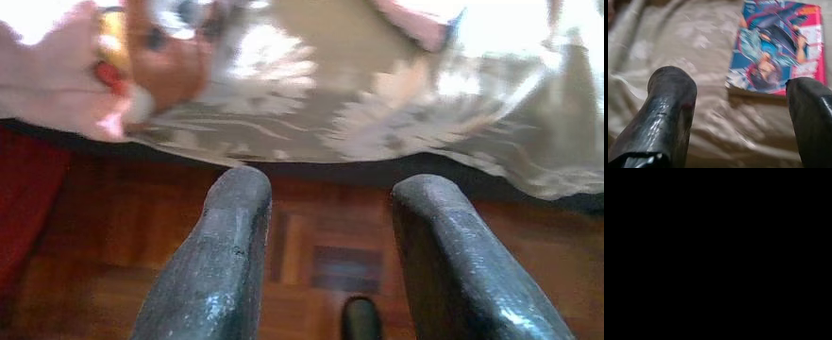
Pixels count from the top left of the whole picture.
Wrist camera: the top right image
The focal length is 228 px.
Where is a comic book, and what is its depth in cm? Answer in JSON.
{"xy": [778, 45], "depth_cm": 36.1}
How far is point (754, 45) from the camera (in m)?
0.359
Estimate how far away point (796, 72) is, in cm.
33.4
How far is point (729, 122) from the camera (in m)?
0.310
